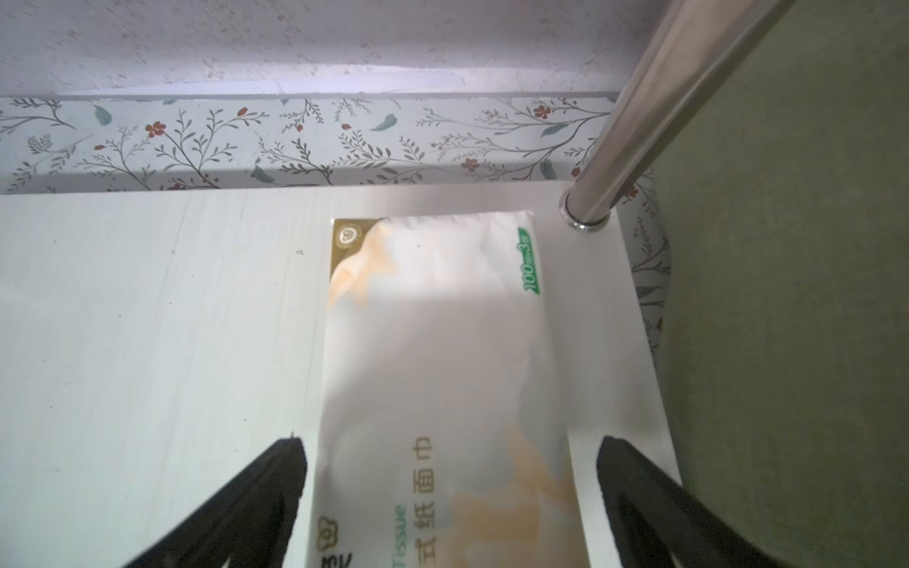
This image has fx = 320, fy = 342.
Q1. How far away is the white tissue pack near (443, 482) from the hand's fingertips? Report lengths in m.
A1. 0.008 m.

